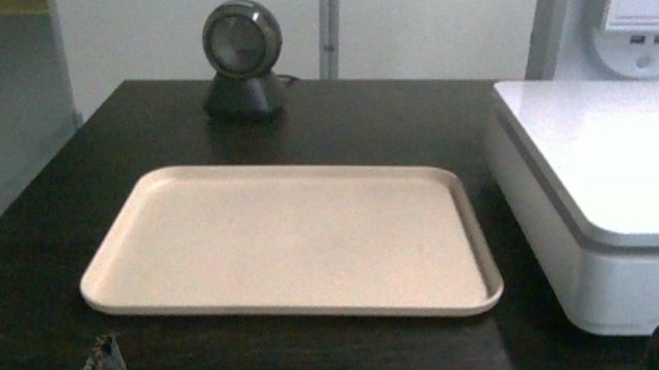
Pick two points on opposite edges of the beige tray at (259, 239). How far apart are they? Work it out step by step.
Real size ~ 30.3 cm
Edges: (105, 239), (484, 241)
Size in the image = sqrt((484 - 105)**2 + (241 - 239)**2) = 379 px
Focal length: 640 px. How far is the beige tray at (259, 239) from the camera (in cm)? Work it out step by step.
Depth = focal length * real size / size in the image = 640 * 30.3 / 379 = 51.2 cm
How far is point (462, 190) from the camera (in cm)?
57.4
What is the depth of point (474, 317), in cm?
43.3
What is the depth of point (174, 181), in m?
0.616
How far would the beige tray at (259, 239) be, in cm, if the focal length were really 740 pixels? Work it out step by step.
Depth = focal length * real size / size in the image = 740 * 30.3 / 379 = 59.2 cm
